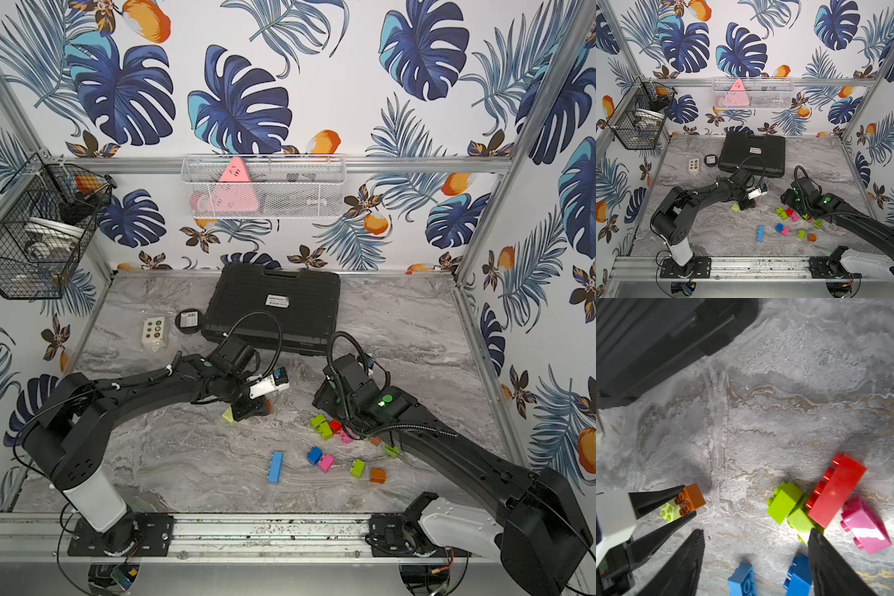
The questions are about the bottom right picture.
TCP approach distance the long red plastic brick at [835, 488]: 5.2 cm.
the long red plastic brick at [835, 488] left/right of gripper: Right.
